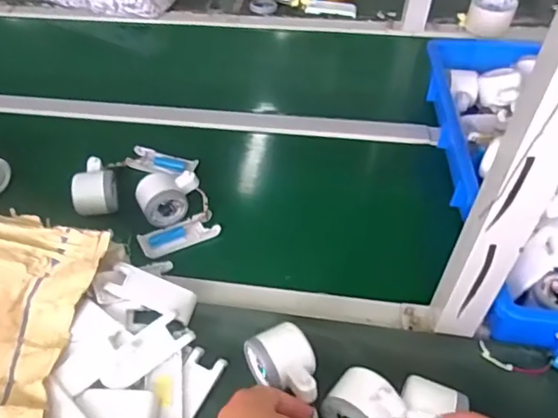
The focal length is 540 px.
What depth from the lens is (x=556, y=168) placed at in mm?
439

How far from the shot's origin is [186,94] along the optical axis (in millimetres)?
1345

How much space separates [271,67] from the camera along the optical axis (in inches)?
51.38

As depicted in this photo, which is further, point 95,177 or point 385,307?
point 95,177

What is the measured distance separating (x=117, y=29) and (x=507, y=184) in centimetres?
103.9

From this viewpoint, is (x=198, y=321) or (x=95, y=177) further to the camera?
(x=95, y=177)

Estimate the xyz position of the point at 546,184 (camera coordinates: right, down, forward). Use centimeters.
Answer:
(20.7, -2.0, 45.3)

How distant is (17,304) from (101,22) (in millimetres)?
854

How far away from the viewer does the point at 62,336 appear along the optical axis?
563 mm

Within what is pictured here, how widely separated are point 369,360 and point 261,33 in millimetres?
867

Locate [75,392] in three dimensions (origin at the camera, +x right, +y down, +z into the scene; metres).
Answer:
(-0.204, 0.184, 0.520)

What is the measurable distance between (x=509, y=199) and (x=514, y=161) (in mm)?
36

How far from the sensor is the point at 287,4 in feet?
4.01

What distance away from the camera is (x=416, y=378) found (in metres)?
0.53

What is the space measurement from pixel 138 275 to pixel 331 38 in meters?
0.83

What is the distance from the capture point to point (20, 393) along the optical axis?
522 millimetres

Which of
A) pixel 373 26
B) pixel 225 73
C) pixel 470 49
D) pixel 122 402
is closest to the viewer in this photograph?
pixel 122 402

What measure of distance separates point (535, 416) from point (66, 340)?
483mm

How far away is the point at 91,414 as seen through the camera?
0.51 metres

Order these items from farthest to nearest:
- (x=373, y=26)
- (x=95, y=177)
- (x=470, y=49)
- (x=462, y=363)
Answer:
(x=373, y=26)
(x=470, y=49)
(x=95, y=177)
(x=462, y=363)

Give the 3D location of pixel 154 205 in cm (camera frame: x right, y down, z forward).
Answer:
(-16.6, -0.5, 69.6)

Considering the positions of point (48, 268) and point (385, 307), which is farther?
point (385, 307)

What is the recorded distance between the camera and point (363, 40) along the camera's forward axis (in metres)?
1.22
